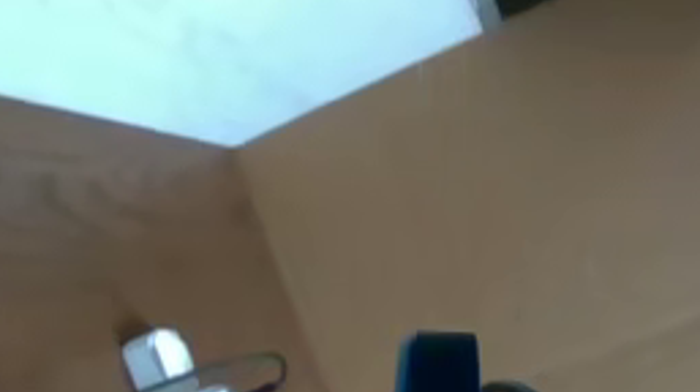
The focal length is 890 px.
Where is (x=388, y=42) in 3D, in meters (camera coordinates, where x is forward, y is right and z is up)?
(0.961, 0.043, 0.166)

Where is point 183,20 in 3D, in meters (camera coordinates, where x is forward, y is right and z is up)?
(0.691, -0.125, 0.134)

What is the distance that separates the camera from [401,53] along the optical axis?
1.017 metres

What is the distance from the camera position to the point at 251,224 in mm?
1119

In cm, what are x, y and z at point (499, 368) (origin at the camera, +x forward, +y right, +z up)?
(104.8, 18.0, -20.7)

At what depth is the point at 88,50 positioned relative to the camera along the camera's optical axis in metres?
0.679

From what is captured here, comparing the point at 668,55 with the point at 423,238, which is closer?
the point at 668,55

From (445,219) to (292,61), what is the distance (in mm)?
291

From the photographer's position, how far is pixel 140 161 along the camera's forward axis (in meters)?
0.883

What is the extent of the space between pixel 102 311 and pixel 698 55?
2.288ft

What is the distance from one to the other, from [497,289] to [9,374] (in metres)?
0.616

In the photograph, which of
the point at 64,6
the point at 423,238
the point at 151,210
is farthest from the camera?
the point at 423,238

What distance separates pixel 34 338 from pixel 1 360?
0.040 m

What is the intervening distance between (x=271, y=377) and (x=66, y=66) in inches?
16.59

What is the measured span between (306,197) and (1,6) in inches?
23.48

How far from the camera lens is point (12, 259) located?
2.054ft

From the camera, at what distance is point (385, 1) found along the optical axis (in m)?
0.826

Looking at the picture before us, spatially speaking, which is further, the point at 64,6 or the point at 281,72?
the point at 281,72

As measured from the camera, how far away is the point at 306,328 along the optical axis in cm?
111.9

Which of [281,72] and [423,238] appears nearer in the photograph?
[281,72]

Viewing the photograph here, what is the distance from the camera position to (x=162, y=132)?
966 millimetres

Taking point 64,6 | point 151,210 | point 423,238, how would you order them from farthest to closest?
point 423,238 → point 151,210 → point 64,6

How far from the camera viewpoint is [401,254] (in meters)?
1.086
